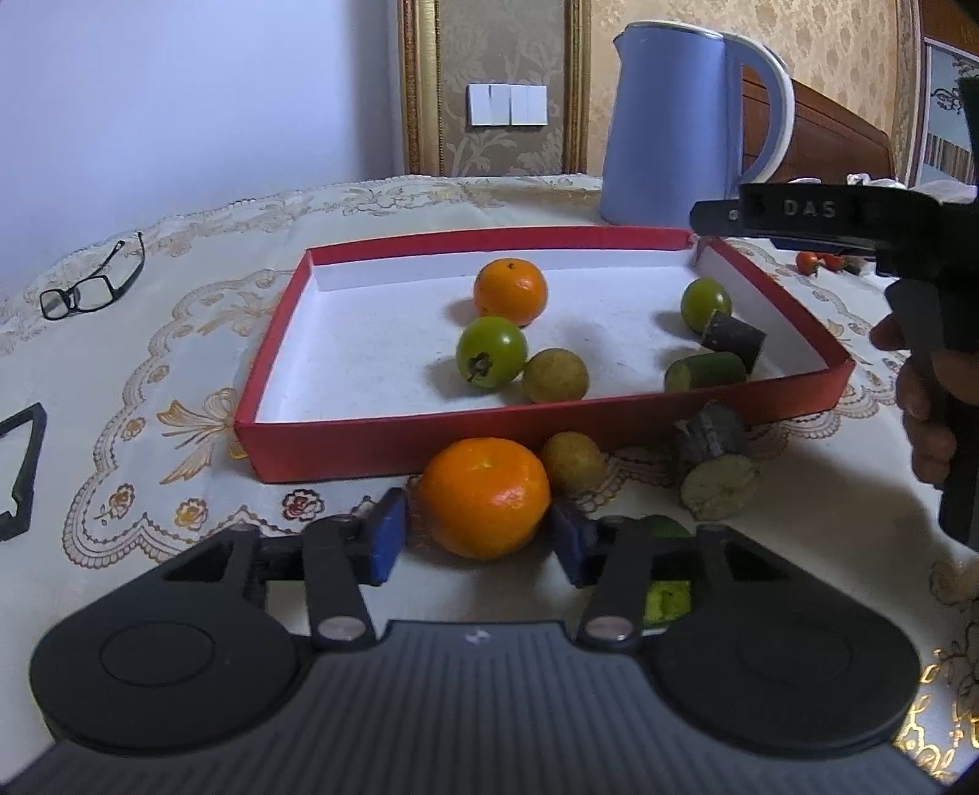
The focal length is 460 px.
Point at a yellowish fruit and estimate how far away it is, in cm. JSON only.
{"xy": [573, 459], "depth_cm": 16.0}
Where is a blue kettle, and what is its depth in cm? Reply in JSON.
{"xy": [674, 153], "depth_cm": 36.2}
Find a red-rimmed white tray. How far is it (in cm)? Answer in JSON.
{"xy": [355, 388], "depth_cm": 22.5}
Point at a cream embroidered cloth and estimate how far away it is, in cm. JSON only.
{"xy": [144, 470], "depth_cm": 17.5}
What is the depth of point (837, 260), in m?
0.38
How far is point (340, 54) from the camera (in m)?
0.69
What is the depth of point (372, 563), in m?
0.09
